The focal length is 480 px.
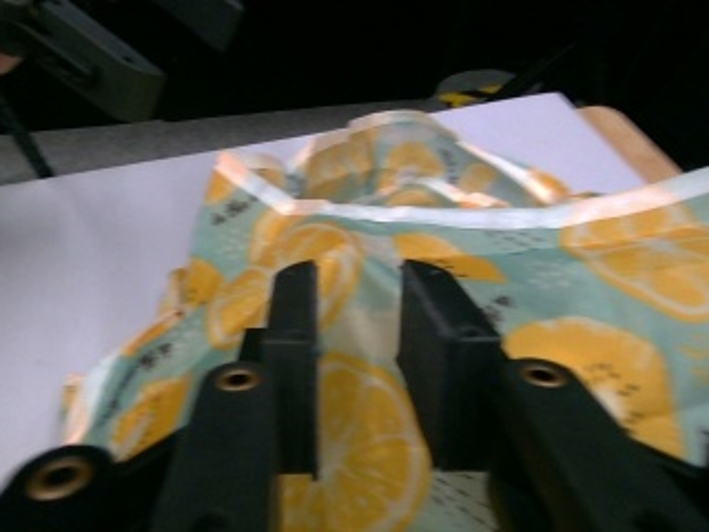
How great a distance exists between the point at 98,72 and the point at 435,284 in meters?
0.14

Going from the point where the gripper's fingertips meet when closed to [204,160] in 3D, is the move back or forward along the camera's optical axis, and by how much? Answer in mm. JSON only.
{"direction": "forward", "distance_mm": 256}

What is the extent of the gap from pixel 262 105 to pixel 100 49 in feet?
3.81

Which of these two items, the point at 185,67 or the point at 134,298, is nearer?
the point at 134,298

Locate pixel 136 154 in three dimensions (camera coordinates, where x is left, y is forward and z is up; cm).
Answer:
(54.5, 116.1, 27.9)

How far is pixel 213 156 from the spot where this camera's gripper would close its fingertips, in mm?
299

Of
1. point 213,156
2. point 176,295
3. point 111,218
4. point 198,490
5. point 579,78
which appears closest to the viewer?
point 198,490

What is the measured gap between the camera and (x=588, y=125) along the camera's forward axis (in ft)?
1.50

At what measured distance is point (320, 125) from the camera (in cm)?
132.2

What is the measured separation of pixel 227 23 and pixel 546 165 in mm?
301

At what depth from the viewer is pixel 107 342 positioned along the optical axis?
276 mm

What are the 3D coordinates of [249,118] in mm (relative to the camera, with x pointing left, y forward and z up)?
(287, 1290, 400)

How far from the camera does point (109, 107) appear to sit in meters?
0.16

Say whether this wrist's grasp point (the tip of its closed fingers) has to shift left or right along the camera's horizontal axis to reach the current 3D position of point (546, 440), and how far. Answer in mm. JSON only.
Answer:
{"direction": "right", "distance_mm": 22}

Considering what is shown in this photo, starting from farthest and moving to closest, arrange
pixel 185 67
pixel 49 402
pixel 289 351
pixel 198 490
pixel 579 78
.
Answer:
pixel 579 78 > pixel 185 67 > pixel 49 402 > pixel 289 351 > pixel 198 490

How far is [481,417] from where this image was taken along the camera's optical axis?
76mm

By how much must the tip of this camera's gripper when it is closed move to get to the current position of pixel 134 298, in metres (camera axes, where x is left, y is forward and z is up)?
(0.139, 0.181, -0.014)

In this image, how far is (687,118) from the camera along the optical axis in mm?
1373

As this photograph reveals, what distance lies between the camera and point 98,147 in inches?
45.52

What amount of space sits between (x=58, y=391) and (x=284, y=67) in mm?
1077

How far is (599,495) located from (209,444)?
0.04 metres

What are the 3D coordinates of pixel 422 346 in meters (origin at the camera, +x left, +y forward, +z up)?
(-0.012, 0.085, -0.014)

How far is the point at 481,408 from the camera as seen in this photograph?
0.250 ft

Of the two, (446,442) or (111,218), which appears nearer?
(446,442)

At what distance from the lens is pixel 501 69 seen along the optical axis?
4.751 feet

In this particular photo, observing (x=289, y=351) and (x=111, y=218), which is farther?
(x=111, y=218)

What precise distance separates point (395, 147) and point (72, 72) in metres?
0.15
